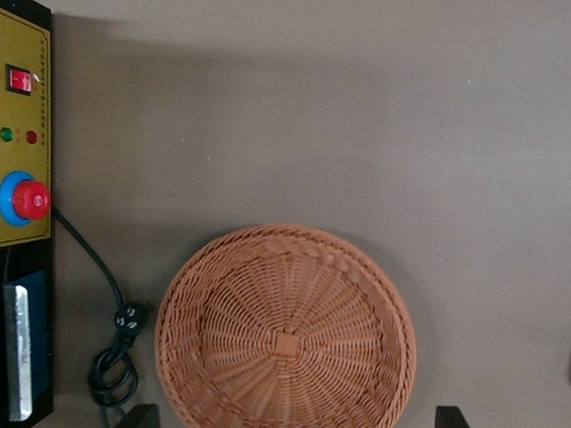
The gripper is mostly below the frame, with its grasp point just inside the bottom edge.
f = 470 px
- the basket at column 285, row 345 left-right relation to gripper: left
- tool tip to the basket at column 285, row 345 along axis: 37.8 centimeters
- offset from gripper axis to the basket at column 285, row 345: left 4.6 centimeters, then down 11.2 centimeters
